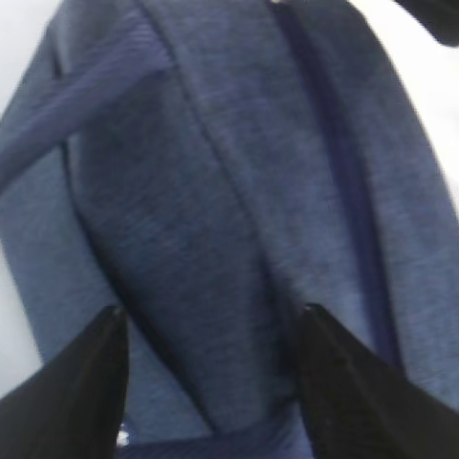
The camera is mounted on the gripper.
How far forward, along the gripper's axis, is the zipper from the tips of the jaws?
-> 0.3 in
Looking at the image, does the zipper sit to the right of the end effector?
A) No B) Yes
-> B
